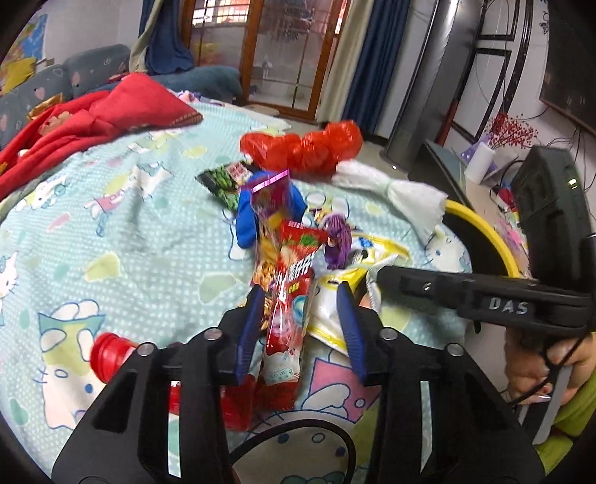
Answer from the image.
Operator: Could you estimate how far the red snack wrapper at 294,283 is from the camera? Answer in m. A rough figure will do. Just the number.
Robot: 0.12
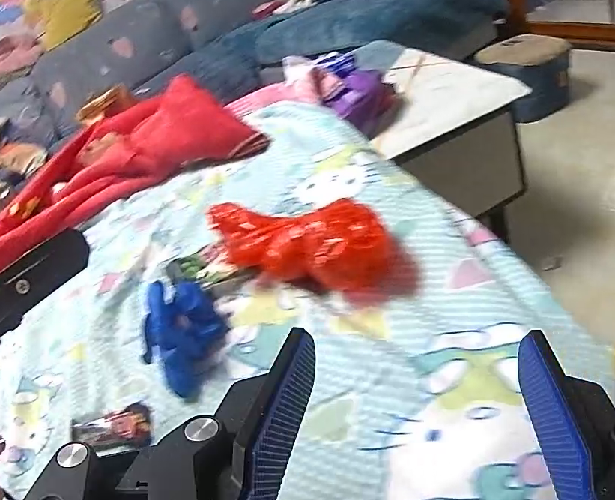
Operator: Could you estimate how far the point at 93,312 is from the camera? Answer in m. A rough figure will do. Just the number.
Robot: 0.42
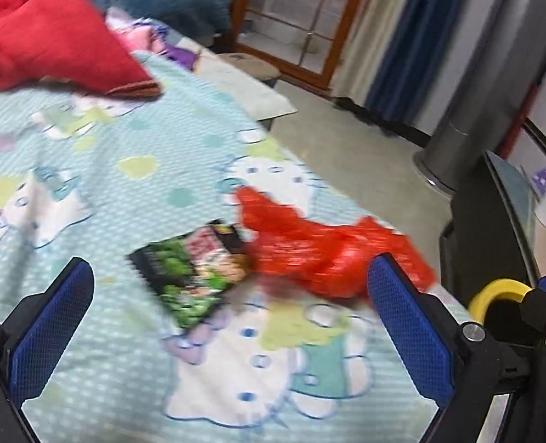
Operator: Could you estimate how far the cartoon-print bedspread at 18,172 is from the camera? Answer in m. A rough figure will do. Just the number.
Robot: 0.19
